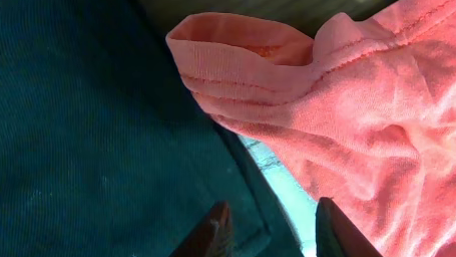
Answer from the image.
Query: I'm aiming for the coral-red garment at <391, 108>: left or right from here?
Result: right
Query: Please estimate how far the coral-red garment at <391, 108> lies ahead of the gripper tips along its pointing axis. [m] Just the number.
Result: 0.043
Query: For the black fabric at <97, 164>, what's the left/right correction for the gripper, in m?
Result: 0.072 to the left
